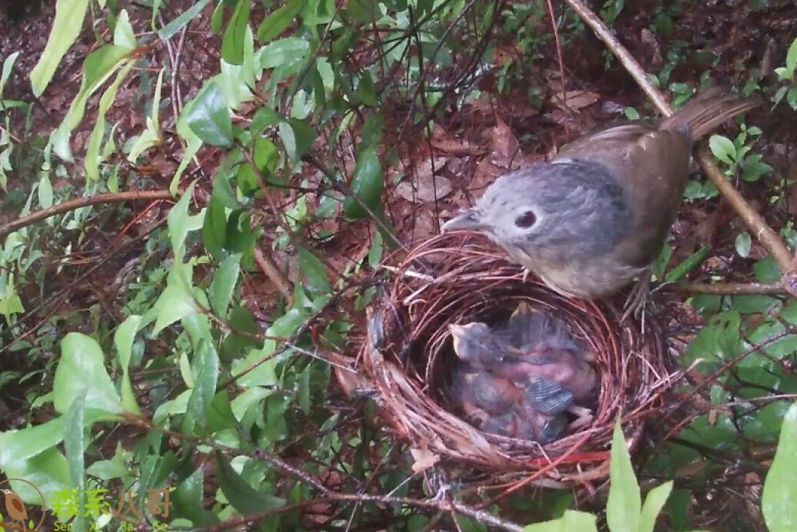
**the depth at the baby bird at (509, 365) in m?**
Around 0.30 meters.

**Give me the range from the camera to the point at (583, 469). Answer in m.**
Around 0.24 meters.

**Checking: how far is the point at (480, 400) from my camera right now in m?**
Around 0.30 meters.

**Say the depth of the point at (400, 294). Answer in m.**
Around 0.28 meters.

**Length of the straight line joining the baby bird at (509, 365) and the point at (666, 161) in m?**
Around 0.09 meters.

